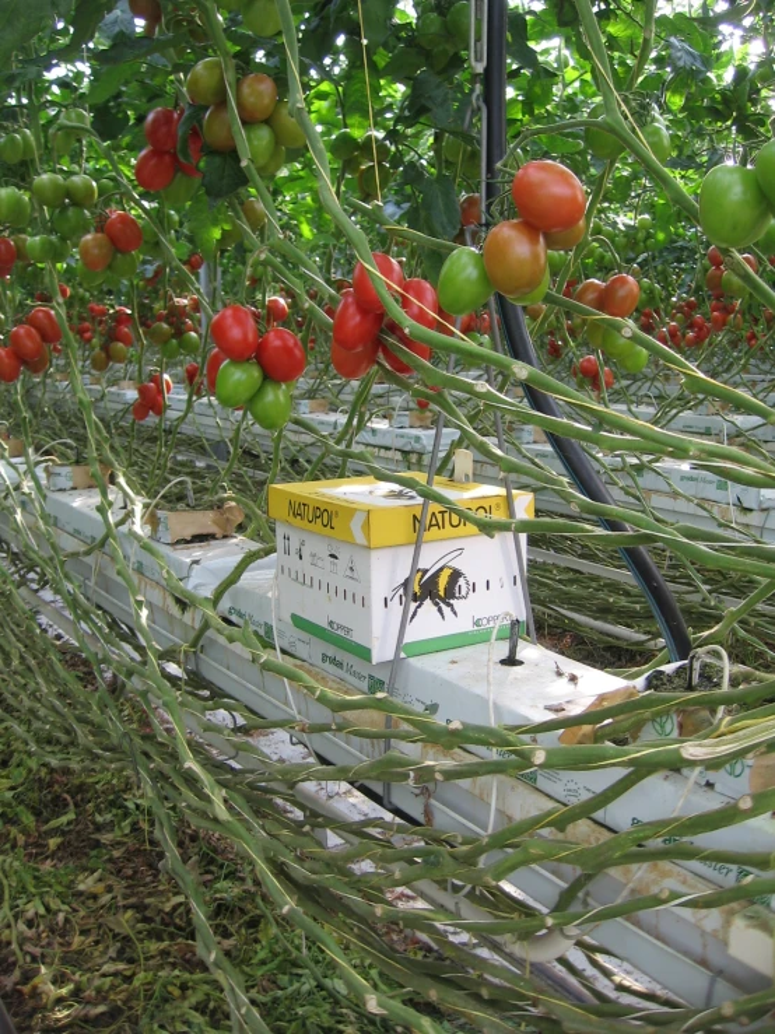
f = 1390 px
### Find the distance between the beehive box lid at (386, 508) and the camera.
5.4 ft

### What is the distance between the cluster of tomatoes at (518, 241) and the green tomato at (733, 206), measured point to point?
0.6 ft

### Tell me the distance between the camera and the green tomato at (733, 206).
3.6 ft

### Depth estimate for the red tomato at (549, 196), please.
3.9 ft

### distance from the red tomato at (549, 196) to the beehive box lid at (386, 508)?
1.9 ft

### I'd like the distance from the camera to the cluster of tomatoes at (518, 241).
3.9 ft

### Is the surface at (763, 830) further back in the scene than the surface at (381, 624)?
No

